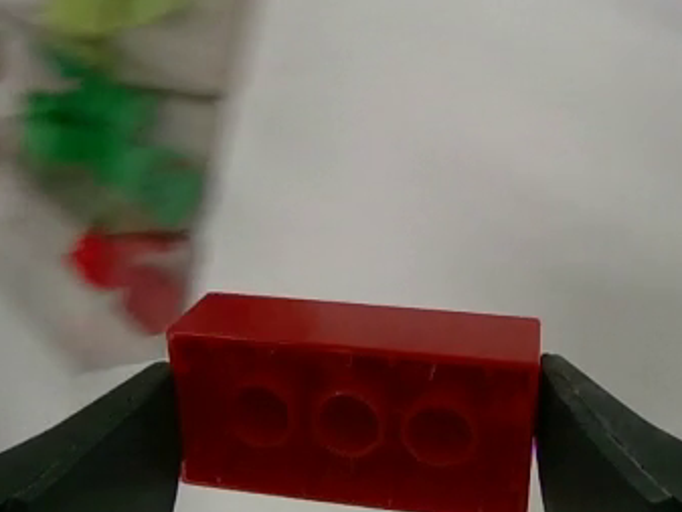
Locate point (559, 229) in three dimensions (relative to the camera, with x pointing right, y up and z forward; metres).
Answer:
(0.083, 0.010, 0.301)

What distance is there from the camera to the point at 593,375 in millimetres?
293

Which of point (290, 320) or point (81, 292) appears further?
point (81, 292)

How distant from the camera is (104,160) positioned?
48.5 cm

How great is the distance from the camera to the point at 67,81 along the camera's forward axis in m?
0.524

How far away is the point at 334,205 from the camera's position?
1.259 ft

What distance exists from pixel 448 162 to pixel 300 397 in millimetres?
219

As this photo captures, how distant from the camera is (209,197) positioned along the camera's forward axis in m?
0.451

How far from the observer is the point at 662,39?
0.269 m

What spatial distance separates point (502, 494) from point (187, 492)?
1.268 feet

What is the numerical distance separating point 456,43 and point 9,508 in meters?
0.284

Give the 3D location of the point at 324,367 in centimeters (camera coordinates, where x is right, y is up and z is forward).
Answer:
(-0.2, -1.8, 13.0)

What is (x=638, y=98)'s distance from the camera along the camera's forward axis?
27.6cm

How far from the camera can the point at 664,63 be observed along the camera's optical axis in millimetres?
269

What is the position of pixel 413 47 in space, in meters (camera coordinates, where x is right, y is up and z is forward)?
(0.032, 0.090, 0.346)

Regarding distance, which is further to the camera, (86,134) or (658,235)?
(86,134)

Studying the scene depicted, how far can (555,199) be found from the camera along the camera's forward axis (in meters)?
0.302

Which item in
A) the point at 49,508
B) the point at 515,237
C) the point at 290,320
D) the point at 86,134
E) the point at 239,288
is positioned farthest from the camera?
the point at 86,134

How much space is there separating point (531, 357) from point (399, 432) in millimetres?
25

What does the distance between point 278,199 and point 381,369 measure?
0.291 m

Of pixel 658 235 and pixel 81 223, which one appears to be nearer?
pixel 658 235

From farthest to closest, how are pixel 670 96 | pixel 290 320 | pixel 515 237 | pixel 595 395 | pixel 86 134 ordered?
pixel 86 134, pixel 515 237, pixel 670 96, pixel 290 320, pixel 595 395

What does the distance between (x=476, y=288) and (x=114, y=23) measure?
287 mm
